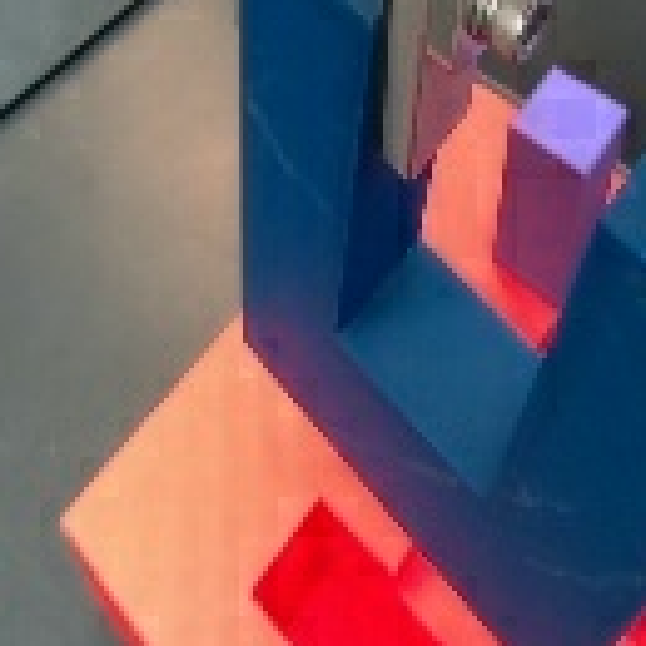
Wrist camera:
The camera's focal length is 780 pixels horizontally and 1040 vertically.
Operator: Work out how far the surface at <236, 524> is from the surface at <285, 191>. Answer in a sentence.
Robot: From the surface at <236, 524> to the surface at <285, 191> it is 5.1 in.
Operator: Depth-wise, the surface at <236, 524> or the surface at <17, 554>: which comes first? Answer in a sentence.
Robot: From the camera's viewpoint, the closer of the surface at <236, 524> and the surface at <17, 554> is the surface at <236, 524>.
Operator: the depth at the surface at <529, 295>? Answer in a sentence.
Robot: Relative to the camera, the surface at <529, 295> sits at a depth of 11.9 in.
